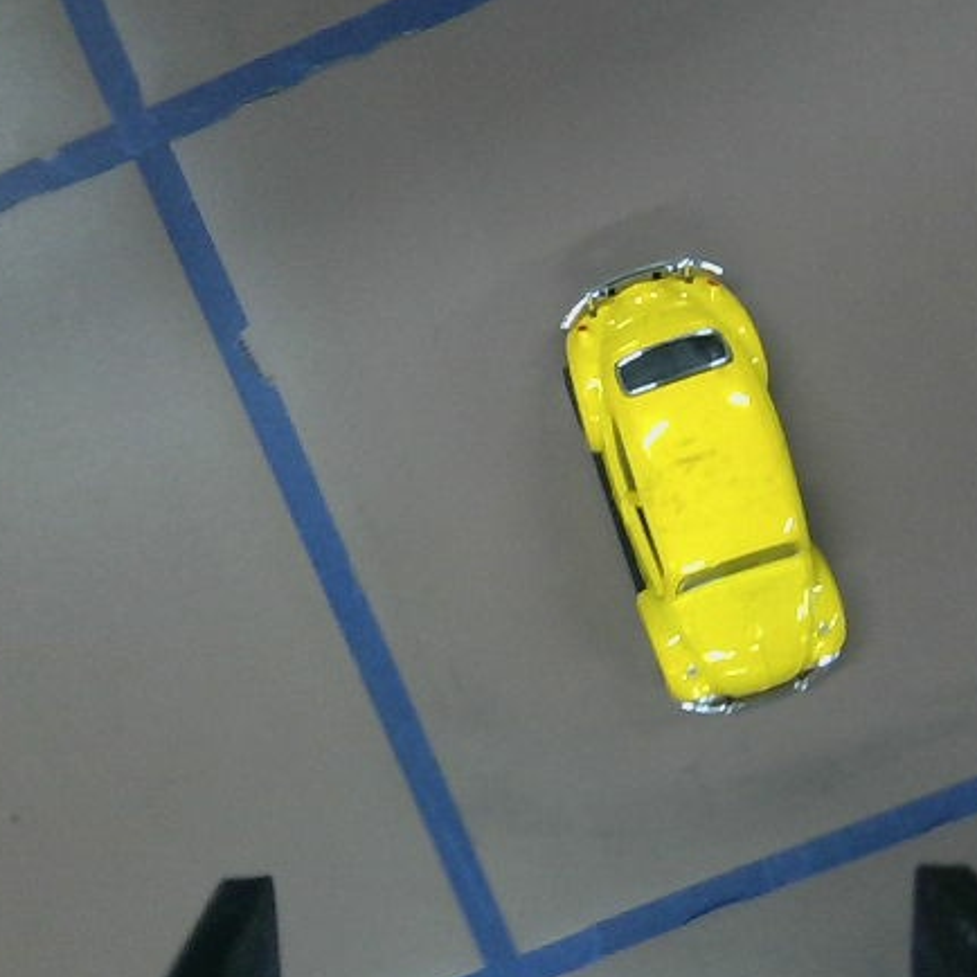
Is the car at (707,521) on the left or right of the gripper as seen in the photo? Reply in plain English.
The lateral correction needed for the car at (707,521) is to the right.
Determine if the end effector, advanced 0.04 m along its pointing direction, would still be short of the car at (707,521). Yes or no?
yes
